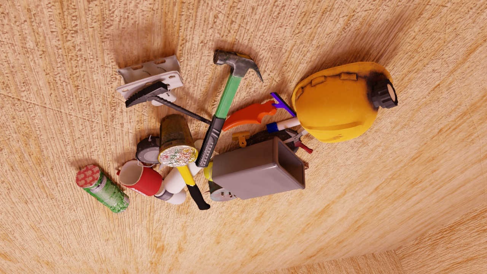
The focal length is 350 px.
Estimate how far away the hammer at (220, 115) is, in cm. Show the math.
Edges: (224, 50), (203, 167)
True size across the view ≈ 28.2 cm
Size in pixels = sqrt((224 - 203)^2 + (167 - 50)^2) = 119 px
Depth = focal length * true size / size in pixels = 350 * 28.2 / 119 = 82.9 cm
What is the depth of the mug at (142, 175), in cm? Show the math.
Edges: (120, 169), (161, 191)
True size across the view ≈ 13.6 cm
Size in pixels = sqrt((161 - 120)^2 + (191 - 169)^2) = 47 px
Depth = focal length * true size / size in pixels = 350 * 13.6 / 47 = 101.3 cm
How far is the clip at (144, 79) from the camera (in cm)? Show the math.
Edges: (115, 89), (180, 73)
True size across the view ≈ 14.0 cm
Size in pixels = sqrt((180 - 115)^2 + (89 - 73)^2) = 67 px
Depth = focal length * true size / size in pixels = 350 * 14.0 / 67 = 73.1 cm
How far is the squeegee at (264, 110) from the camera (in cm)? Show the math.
Edges: (223, 125), (299, 123)
True size across the view ≈ 19.9 cm
Size in pixels = sqrt((299 - 223)^2 + (125 - 123)^2) = 76 px
Depth = focal length * true size / size in pixels = 350 * 19.9 / 76 = 91.6 cm
